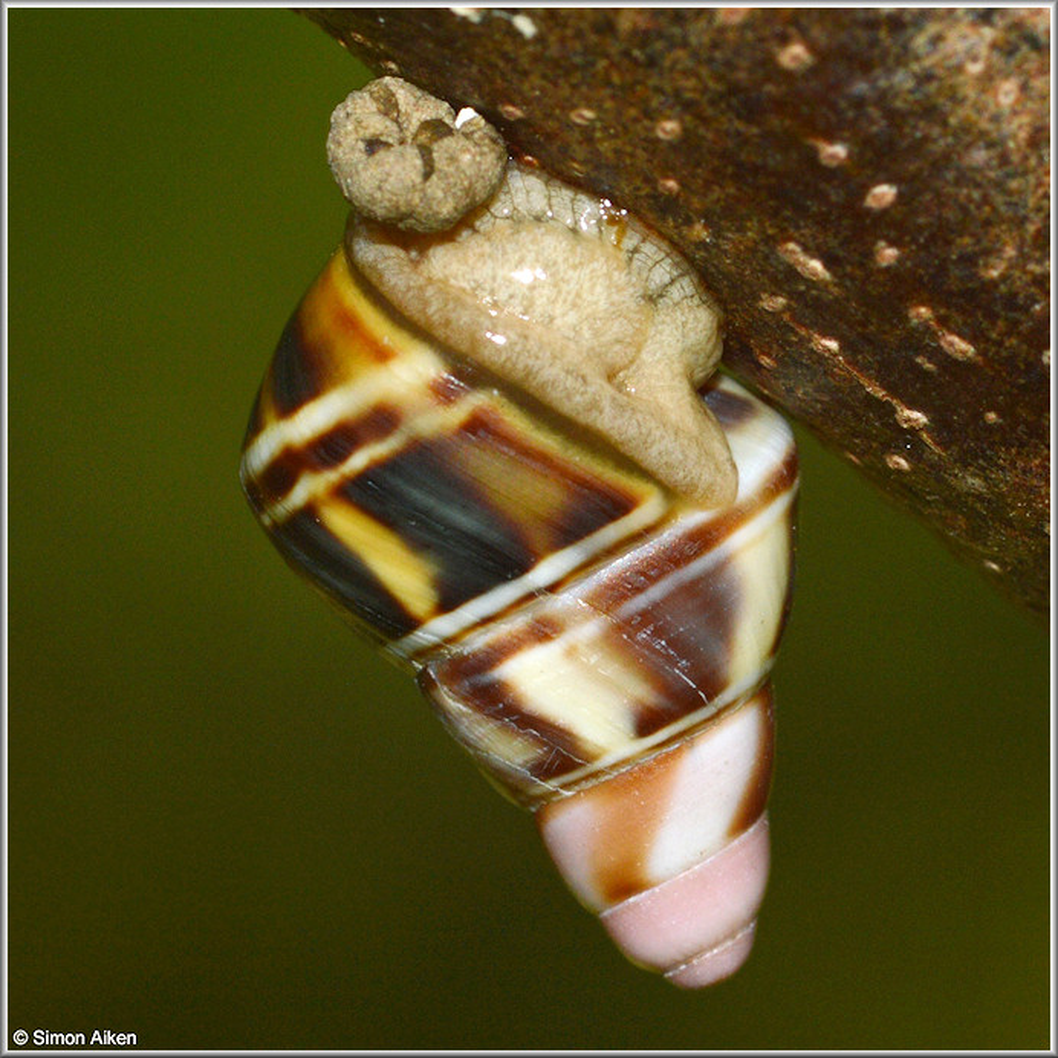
Input: At what distance from the camera does the striped snail shell at (554,537) appear? In cm, please.
Output: Looks like 8.4 cm.
Input: How much is the width of the striped snail shell at (554,537)? In cm, please.
Output: 2.4 cm, roughly.
Input: From the image, estimate how long the striped snail shell at (554,537) really is. In cm, please.
Output: It's about 4.9 cm long.
